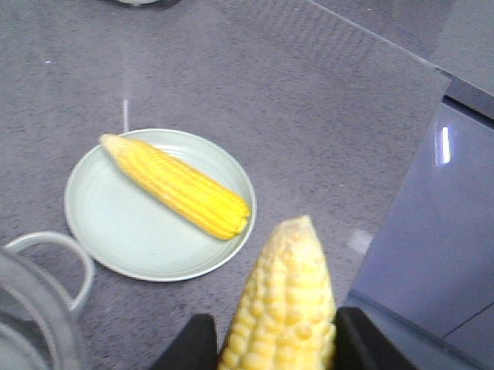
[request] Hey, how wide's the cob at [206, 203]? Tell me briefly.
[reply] It's about 4.6 centimeters across.
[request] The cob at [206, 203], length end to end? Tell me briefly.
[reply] Probably 18.0 centimeters.
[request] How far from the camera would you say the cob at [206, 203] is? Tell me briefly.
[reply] Its depth is about 50.6 centimeters.
